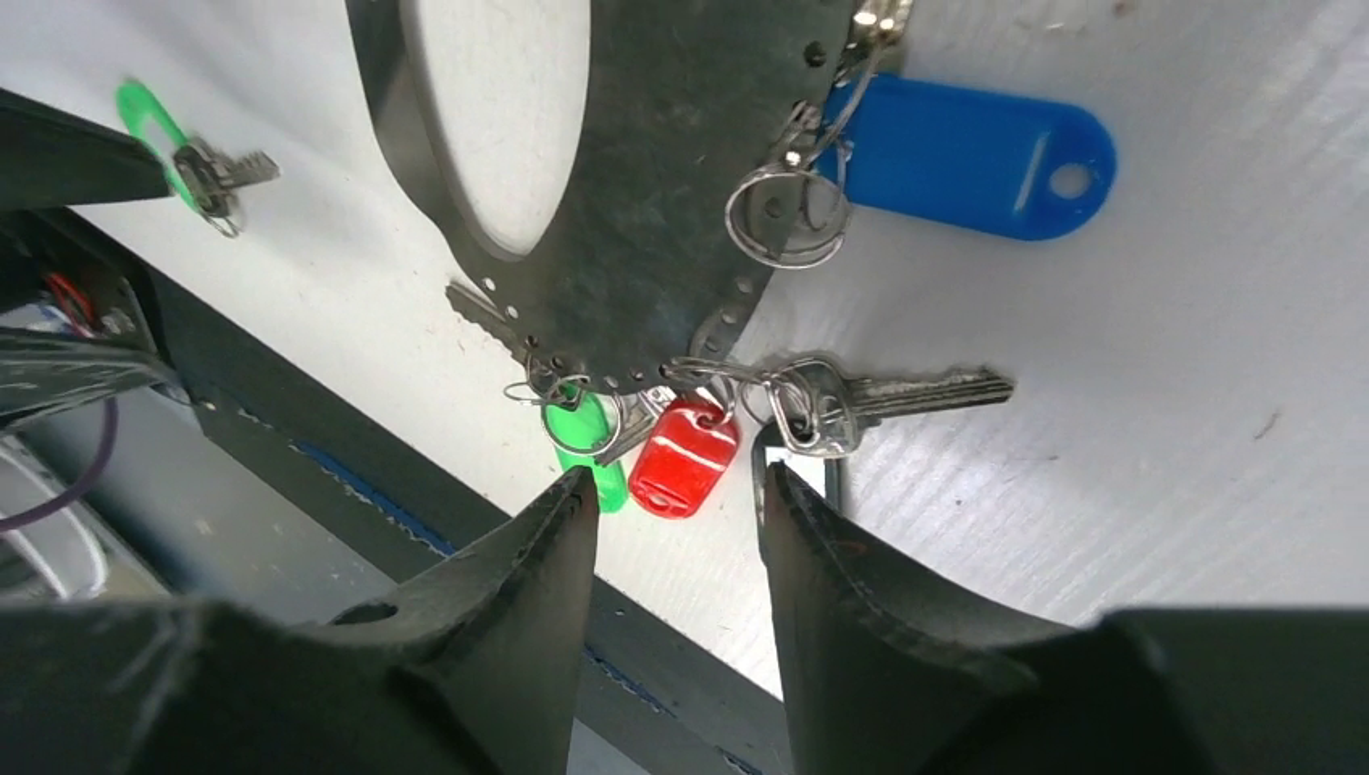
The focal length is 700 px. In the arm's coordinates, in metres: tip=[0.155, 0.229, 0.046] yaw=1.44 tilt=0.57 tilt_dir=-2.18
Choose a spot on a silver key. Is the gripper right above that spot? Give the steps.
Silver key: pixel (858, 402)
Spot straight below the gripper: (745, 397)
Error right in the picture ≈ 0.027 m
Error up in the picture ≈ 0.009 m
Picture right, in the arm's axes = (cos(yaw), sin(yaw)) = (cos(1.44), sin(1.44)) = (0.130, 0.991)
Picture up, in the arm's axes = (-sin(yaw), cos(yaw)) = (-0.991, 0.130)
Move = error right × picture right + error up × picture up = 0.027 × (0.130, 0.991) + 0.009 × (-0.991, 0.130) = (-0.005, 0.028) m
Goal = tip + move = (0.155, 0.229) + (-0.005, 0.028) = (0.150, 0.257) m
Length of the move = √((-0.005)² + 0.028²) = 0.028 m
Lined up (within 0.02 m)? 0.028 ≥ 0.02, so no
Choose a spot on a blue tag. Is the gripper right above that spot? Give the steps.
Blue tag: pixel (990, 162)
Spot straight below the gripper: (745, 397)
Error right in the picture ≈ 0.043 m
Error up in the picture ≈ 0.066 m
Picture right, in the arm's axes = (cos(yaw), sin(yaw)) = (cos(1.44), sin(1.44)) = (0.130, 0.991)
Picture up, in the arm's axes = (-sin(yaw), cos(yaw)) = (-0.991, 0.130)
Move = error right × picture right + error up × picture up = 0.043 × (0.130, 0.991) + 0.066 × (-0.991, 0.130) = (-0.060, 0.051) m
Goal = tip + move = (0.155, 0.229) + (-0.060, 0.051) = (0.095, 0.280) m
Length of the move = √((-0.060)² + 0.051²) = 0.079 m
Lined up (within 0.02 m)? 0.079 ≥ 0.02, so no
